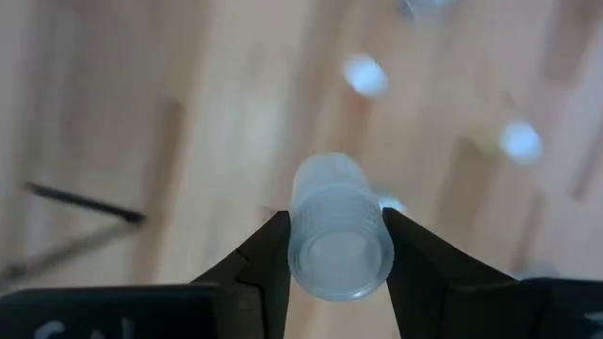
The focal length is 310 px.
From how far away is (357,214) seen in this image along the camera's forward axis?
0.091 meters

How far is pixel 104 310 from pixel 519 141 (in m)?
0.279

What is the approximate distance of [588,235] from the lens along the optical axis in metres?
0.298

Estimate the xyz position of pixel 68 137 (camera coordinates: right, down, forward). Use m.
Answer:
(-0.244, -0.034, 0.320)

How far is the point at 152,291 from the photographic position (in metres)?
0.036

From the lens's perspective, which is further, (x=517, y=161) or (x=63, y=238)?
(x=63, y=238)

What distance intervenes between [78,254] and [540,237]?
484 millimetres

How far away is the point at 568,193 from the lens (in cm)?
29.5

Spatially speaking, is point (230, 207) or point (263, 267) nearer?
point (263, 267)

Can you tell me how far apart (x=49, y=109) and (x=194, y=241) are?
203 mm

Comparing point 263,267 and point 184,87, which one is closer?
point 263,267

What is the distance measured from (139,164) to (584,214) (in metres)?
0.449

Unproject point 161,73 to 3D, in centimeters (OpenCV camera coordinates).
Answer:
(-14.0, -9.6, 30.8)

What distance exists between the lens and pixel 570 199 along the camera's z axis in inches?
11.64

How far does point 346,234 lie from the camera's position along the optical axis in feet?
0.285

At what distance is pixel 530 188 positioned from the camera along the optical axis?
297 mm

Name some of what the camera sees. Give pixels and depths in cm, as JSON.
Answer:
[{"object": "small pale-blue bottle", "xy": [338, 231], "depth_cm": 8.7}]

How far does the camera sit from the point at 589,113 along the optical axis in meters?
0.287
